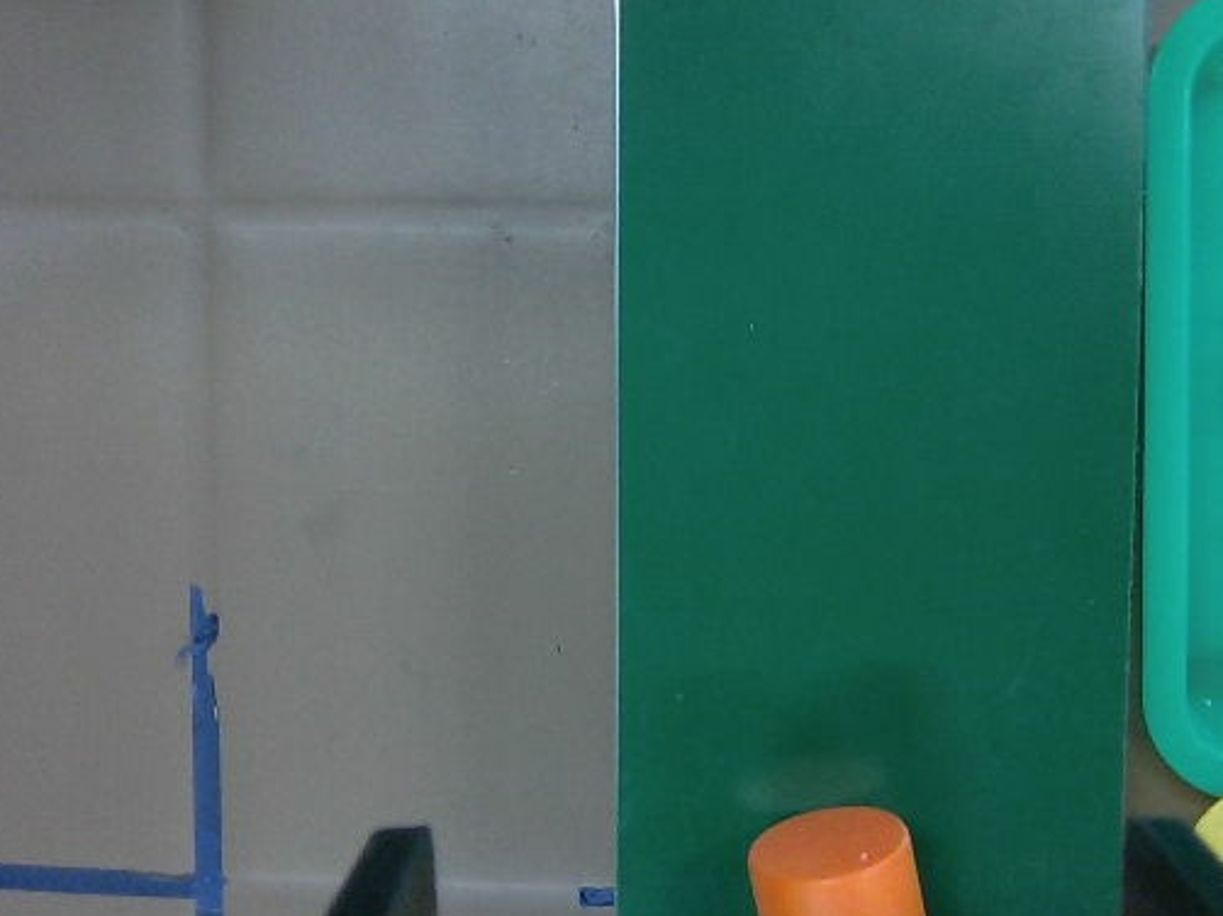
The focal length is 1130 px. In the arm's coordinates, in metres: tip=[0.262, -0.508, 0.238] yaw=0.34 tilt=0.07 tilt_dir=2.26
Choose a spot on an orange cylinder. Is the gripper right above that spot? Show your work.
Orange cylinder: at (834, 873)
Where the gripper would land: (748, 626)
Gap right in the image ≈ 0.020 m
Gap up in the image ≈ -0.056 m
Image right, in the arm's axes = (cos(yaw), sin(yaw)) = (cos(0.34), sin(0.34)) = (0.943, 0.333)
Image up, in the arm's axes = (-sin(yaw), cos(yaw)) = (-0.333, 0.943)
Move = gap right × image right + gap up × image up = 0.020 × (0.943, 0.333) + (-0.056) × (-0.333, 0.943) = (0.038, -0.046) m
Target = tip + move = (0.262, -0.508) + (0.038, -0.046) = (0.300, -0.554) m
Distance to move = √(0.038² + (-0.046)²) = 0.060 m
Lined up (within 0.02 m)? 0.060 ≥ 0.02, so no
